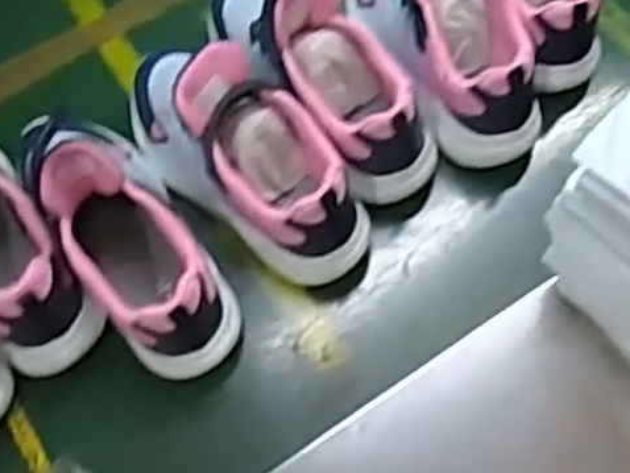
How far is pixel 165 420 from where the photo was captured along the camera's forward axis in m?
0.619

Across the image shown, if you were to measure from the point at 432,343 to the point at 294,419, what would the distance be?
0.110 m

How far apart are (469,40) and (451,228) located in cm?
13.9

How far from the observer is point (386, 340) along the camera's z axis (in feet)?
2.100

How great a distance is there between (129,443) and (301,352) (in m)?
0.130

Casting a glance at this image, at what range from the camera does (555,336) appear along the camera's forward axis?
62.2cm

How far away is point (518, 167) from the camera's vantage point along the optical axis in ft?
2.330

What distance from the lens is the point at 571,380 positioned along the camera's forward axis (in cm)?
62.6

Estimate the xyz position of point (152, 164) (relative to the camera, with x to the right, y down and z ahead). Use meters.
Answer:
(-0.122, -0.055, 0.695)

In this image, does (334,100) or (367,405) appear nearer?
(367,405)

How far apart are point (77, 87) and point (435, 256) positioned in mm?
375

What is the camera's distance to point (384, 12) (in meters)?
0.706

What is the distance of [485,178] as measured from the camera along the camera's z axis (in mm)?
705

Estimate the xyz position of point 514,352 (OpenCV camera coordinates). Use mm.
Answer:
(137, 80, 619)

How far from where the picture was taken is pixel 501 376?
62.0 cm

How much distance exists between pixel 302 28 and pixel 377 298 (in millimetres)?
202

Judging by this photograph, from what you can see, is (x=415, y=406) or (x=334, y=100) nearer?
(x=415, y=406)

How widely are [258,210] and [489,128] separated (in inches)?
7.02

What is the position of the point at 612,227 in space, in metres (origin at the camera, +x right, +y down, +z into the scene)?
(0.171, -0.005, 0.516)

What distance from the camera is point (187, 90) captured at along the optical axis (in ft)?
1.982
